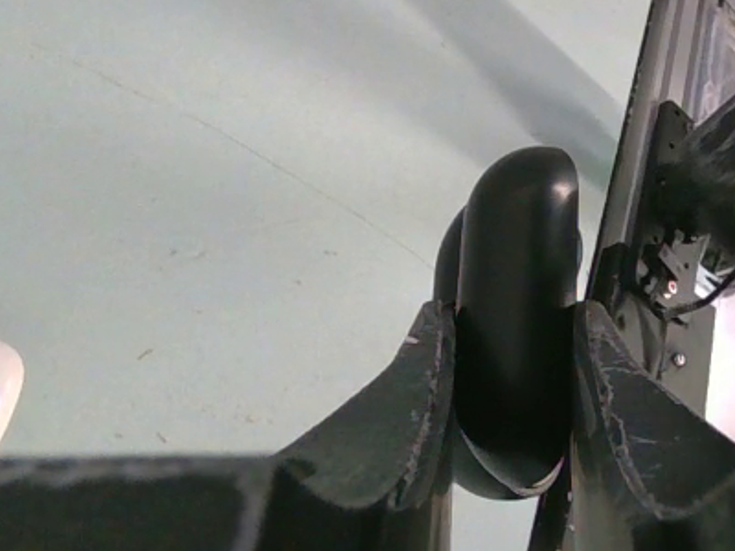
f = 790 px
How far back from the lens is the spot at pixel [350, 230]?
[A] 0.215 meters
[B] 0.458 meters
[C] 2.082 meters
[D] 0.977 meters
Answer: B
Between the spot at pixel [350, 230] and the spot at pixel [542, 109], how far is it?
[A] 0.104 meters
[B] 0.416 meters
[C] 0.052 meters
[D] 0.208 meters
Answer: D
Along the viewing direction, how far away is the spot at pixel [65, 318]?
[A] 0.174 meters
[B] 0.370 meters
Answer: B
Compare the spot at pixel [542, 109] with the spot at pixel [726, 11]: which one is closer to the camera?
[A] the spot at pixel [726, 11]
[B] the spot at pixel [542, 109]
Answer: B
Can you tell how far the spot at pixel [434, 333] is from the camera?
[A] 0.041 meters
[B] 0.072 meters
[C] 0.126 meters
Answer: C
